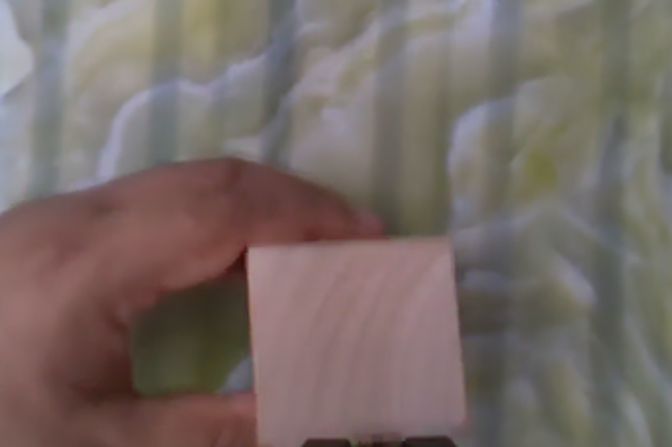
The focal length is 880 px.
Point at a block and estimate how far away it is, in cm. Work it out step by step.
Position in the image: (353, 300)
Opposite edges: (254, 352), (459, 335)
Apparent span = sqrt((459 - 254)^2 + (352 - 335)^2) = 206 px
True span: about 4.4 cm
Distance = focal length * true span / apparent span = 880 * 4.4 / 206 = 18.8 cm
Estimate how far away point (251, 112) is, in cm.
31.4
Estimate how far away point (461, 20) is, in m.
0.317
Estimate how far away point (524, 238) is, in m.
0.312
